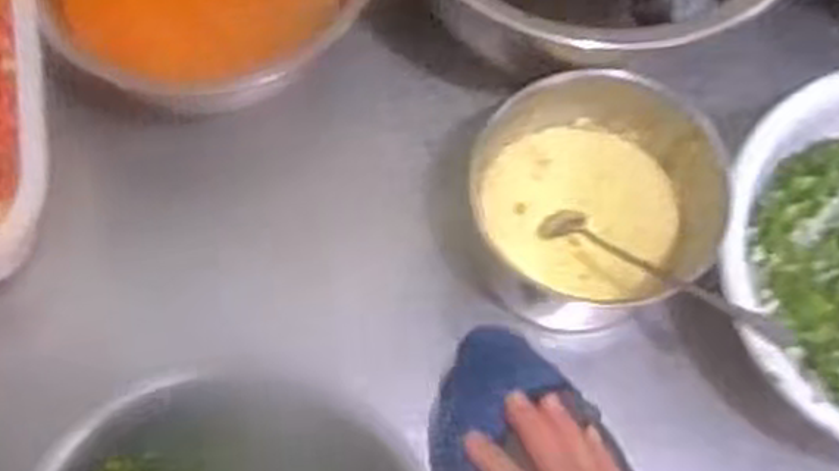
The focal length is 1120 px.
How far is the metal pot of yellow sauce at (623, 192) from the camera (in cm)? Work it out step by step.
Edge pixels: (597, 68), (597, 333)
Actual span ≈ 16.8 cm
Span in the image = 333 − 68 = 265 px
Distance = focal length × actual span / span in the image = 1120 × 16.8 / 265 = 71.0 cm
